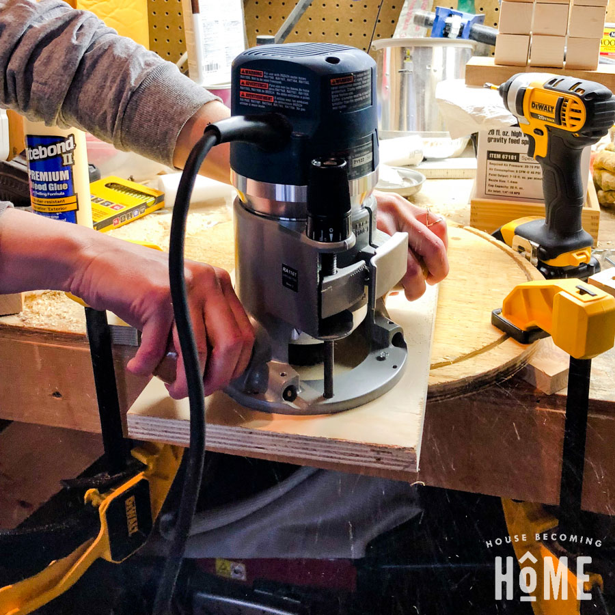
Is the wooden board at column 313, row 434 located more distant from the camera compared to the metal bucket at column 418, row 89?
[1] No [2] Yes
1
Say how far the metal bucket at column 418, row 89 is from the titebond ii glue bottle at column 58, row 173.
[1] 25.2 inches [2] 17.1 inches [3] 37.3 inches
1
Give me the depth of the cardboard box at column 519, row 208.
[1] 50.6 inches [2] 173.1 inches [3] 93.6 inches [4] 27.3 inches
1
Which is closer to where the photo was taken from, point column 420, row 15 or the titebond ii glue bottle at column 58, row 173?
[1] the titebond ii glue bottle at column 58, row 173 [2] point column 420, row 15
1
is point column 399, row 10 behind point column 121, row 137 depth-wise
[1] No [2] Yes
2
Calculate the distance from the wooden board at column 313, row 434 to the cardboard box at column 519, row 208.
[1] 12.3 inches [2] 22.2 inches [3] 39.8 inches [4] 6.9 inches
2
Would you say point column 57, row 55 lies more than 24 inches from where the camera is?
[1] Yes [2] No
1
